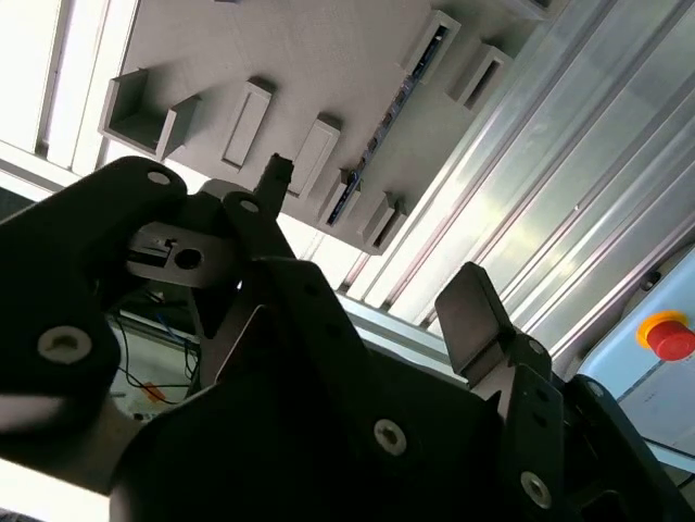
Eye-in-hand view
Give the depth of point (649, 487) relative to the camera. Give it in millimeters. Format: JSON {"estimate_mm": 93}
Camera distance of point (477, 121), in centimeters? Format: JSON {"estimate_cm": 28.3}
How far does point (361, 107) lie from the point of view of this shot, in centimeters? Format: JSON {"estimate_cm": 27.2}
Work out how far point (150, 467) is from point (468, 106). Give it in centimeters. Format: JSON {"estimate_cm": 25.2}
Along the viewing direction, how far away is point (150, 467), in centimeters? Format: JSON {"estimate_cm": 5.4}
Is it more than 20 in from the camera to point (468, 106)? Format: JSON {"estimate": false}
